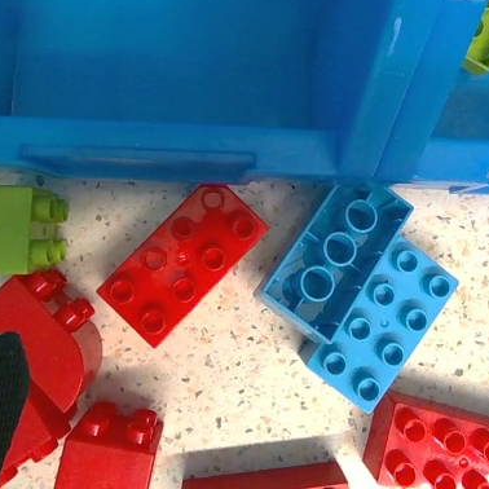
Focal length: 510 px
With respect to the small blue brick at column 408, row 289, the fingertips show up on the left side of the frame.
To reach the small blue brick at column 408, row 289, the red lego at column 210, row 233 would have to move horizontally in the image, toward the right.
